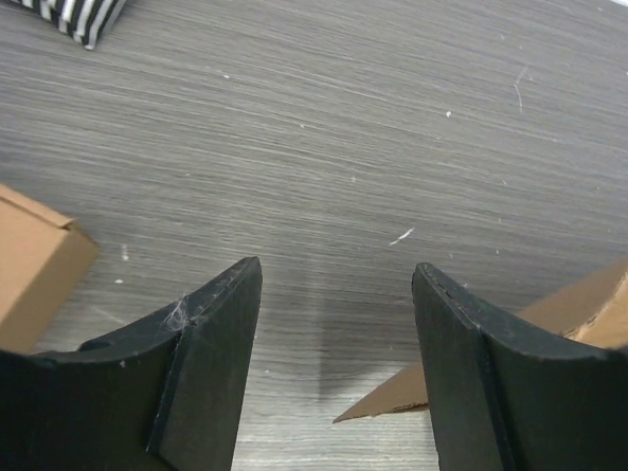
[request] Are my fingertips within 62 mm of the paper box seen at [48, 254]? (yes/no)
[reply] No
